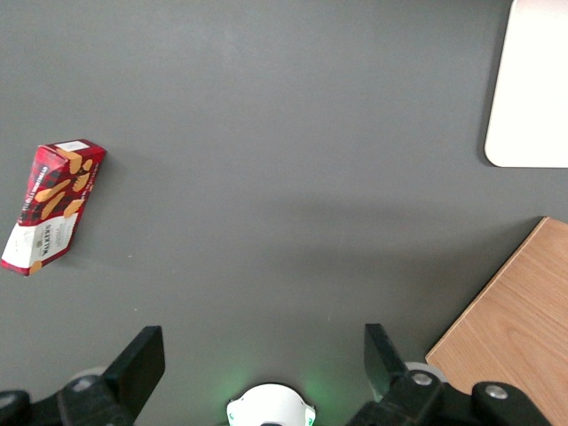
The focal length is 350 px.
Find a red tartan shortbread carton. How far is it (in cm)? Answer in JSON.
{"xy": [66, 166], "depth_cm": 48.1}
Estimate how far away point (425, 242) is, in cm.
62.0
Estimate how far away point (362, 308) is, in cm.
66.3
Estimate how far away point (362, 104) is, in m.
0.546
